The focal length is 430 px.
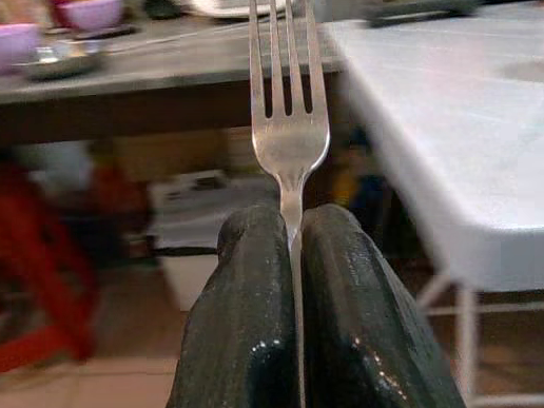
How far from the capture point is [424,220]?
32.6 centimetres

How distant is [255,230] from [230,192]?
3.641 ft

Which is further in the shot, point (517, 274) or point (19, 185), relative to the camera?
point (19, 185)

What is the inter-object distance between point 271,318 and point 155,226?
41.73 inches

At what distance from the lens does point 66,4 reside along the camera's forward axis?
1019 mm

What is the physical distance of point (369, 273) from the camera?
7.0 centimetres

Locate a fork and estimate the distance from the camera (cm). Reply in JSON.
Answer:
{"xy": [290, 144], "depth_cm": 11.9}

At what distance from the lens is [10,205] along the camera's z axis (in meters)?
0.878

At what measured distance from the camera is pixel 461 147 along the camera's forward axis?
1.155ft

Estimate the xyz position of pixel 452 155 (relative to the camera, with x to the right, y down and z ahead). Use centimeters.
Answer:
(14.0, -3.8, 34.0)

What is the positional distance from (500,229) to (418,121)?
17.7cm

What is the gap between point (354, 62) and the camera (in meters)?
0.608

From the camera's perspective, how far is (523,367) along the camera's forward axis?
38.55 inches

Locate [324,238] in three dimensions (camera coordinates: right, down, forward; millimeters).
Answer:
(10, 6, 81)

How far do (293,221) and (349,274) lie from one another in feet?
0.120

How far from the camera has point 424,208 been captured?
32.7cm

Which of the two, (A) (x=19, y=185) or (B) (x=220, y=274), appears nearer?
(B) (x=220, y=274)

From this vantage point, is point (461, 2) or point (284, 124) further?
point (461, 2)
